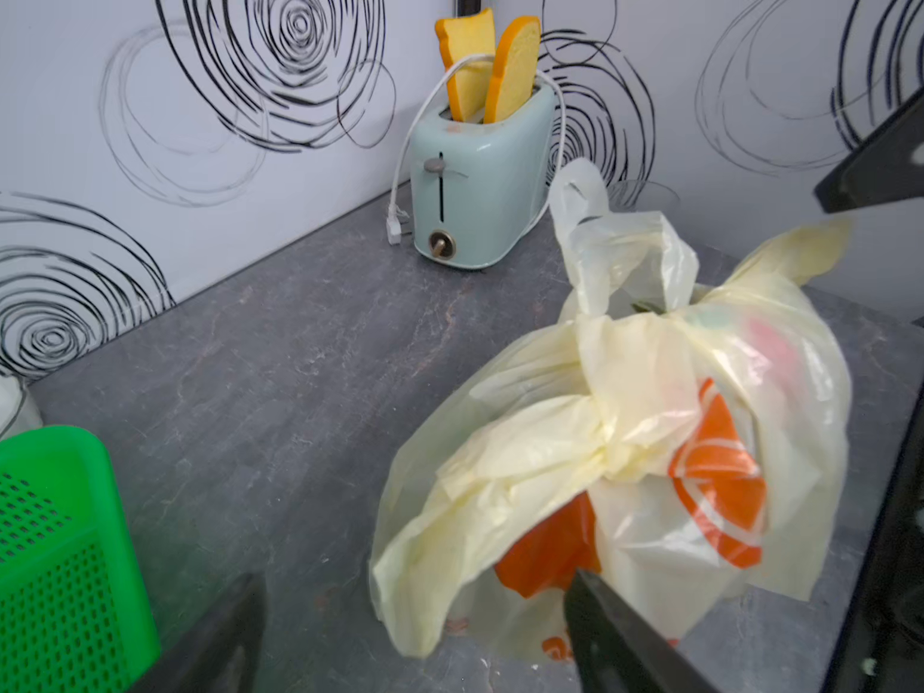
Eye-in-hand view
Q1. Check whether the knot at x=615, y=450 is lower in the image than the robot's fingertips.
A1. No.

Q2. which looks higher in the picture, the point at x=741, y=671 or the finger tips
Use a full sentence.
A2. In the picture, the finger tips appear higher than the point at x=741, y=671.

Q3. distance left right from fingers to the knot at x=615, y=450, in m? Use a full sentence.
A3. The lateral shift required before the jaws line up with the knot at x=615, y=450 is 0.056 meters to the right.

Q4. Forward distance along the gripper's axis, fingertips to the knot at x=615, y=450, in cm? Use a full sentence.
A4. Along the gripper's pointing direction, the knot at x=615, y=450 lies ahead of the fingertips by 2.7 centimeters.

